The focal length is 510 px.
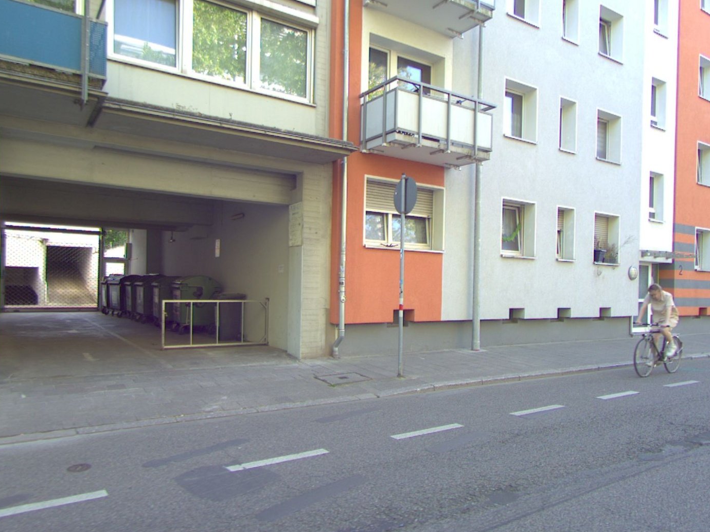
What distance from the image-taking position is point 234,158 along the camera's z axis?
339 inches

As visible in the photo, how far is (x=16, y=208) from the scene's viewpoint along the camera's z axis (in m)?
11.4

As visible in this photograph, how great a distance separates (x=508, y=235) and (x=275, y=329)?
648cm

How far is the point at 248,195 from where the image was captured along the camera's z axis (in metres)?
9.30

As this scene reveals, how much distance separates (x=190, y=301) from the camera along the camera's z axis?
39.9 feet

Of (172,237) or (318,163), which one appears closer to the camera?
(318,163)

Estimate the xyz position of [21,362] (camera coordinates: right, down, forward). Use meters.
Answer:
(-5.22, 1.44, 7.42)

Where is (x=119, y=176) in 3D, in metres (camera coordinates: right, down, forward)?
(-3.83, -1.41, 7.93)

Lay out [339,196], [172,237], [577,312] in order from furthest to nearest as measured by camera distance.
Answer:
[172,237] > [577,312] > [339,196]

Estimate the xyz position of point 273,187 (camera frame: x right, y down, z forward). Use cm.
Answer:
(-158, -145, 969)

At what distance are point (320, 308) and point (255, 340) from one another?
2.02 metres

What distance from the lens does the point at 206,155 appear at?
328 inches

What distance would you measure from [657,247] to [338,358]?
495 inches

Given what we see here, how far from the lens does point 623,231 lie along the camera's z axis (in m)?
15.6

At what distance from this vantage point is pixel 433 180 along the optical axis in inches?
437

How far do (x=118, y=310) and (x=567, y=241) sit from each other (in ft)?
46.4

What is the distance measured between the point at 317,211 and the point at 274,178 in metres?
1.06

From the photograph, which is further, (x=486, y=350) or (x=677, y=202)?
(x=677, y=202)

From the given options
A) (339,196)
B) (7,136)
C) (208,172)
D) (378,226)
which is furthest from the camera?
(378,226)

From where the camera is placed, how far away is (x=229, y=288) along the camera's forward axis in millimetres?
12373

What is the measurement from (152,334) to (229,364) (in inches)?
166

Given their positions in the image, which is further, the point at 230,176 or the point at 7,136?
the point at 230,176

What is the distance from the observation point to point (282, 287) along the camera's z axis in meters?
10.2
